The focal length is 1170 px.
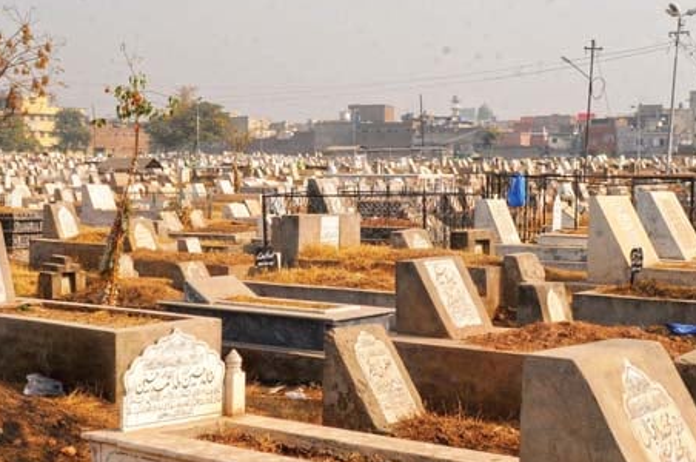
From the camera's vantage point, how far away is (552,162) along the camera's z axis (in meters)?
73.6

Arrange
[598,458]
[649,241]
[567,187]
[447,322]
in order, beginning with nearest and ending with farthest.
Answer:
[598,458]
[447,322]
[649,241]
[567,187]

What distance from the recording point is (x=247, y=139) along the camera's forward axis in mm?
65062

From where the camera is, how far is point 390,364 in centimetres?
911

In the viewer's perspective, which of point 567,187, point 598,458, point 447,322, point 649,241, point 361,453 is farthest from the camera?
point 567,187

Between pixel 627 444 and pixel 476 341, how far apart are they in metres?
5.77

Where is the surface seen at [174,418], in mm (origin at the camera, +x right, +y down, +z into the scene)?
(-1140, 1231, 7657)

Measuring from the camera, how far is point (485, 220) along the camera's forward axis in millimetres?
22032

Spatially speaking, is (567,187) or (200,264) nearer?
(200,264)

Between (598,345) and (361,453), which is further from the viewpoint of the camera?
(361,453)

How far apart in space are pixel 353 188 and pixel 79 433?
3144 cm

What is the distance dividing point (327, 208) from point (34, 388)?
16.3 m

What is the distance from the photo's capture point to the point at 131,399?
7355 mm

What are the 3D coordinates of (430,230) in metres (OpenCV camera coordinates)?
(1.71, -0.01, 24.49)

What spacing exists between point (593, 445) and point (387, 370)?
14.3 ft

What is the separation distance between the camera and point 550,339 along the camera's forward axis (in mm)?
10293

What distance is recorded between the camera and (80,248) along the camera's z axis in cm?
2112

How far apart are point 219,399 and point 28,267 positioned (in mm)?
14727

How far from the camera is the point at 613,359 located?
199 inches

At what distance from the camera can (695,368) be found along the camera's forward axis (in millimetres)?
6743

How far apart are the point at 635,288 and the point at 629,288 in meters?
0.09

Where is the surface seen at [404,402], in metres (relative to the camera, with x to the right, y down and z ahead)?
(0.43, 1.32, 9.02)

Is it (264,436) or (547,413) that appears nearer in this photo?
(547,413)
